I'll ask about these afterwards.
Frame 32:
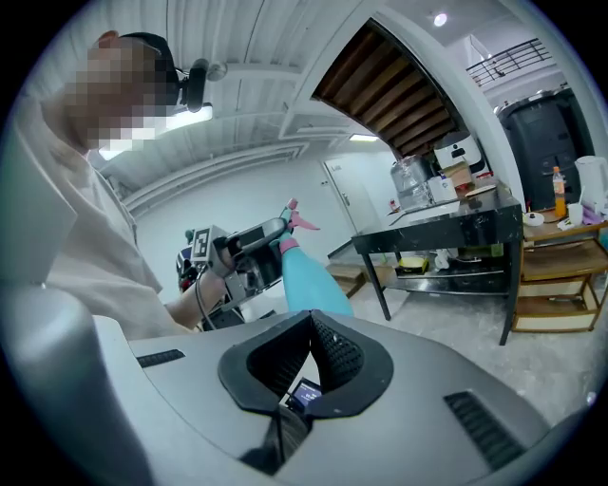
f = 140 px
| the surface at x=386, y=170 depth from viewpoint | 406.7cm |
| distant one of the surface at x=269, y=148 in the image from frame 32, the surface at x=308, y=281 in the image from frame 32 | The surface at x=269, y=148 in the image from frame 32 |
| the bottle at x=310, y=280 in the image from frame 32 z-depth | 18.9cm |
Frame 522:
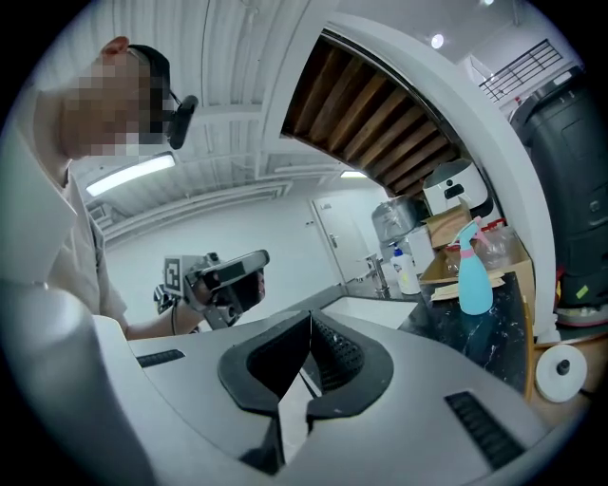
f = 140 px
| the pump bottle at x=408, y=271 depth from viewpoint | 42.3cm |
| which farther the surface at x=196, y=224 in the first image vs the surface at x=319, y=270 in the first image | The surface at x=196, y=224 in the first image |
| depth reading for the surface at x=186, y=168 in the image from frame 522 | 154.4cm |
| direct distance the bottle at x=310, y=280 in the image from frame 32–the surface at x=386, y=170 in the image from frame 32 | 520.5cm |
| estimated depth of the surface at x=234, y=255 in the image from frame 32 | 22.2cm |
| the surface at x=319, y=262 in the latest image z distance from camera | 287.7cm |
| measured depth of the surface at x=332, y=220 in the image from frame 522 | 322.2cm |
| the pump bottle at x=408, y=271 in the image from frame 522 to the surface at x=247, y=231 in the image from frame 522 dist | 257.9cm |
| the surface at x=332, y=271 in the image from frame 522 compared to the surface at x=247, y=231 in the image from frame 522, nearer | The surface at x=247, y=231 in the image from frame 522 |
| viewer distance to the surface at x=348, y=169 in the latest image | 293.4cm |
